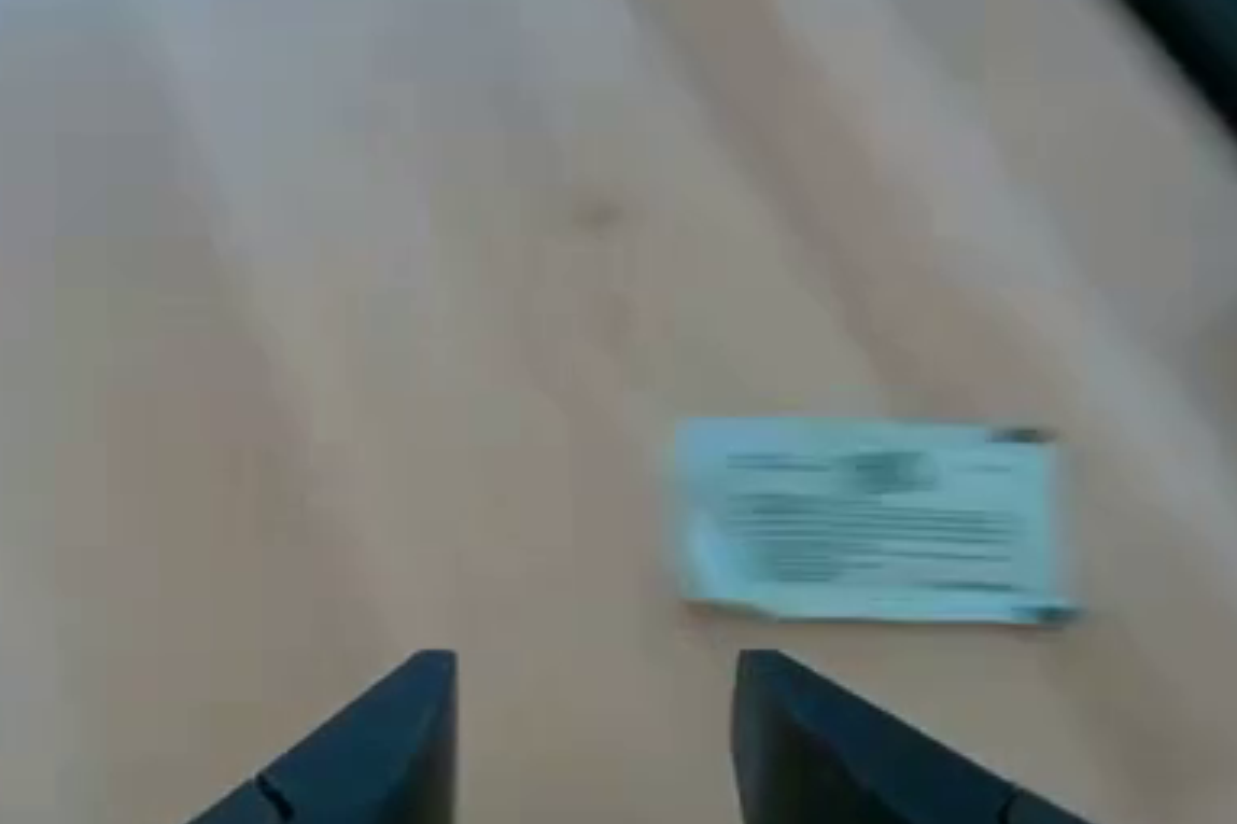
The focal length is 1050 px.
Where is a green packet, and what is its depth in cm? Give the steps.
Pixel: (870, 521)
Edge pixels: (676, 520), (1064, 520)
Size in the image = 1064 - 676 = 388 px
Physical size ≈ 6.5 cm
Depth = focal length · physical size / size in the image = 1050 · 6.5 / 388 = 17.6 cm
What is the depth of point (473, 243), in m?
0.197
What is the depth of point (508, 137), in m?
0.207
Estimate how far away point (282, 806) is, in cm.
7.1
